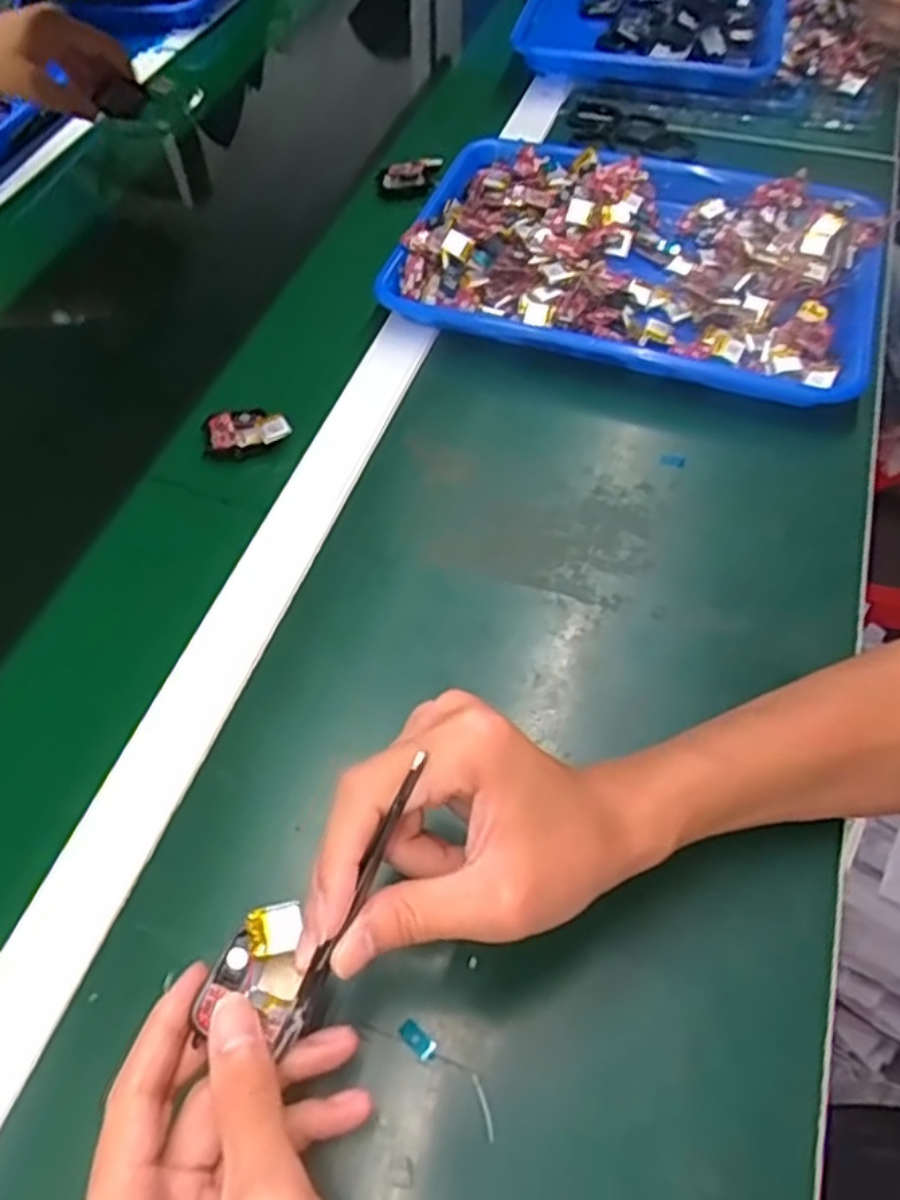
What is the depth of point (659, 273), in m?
0.610
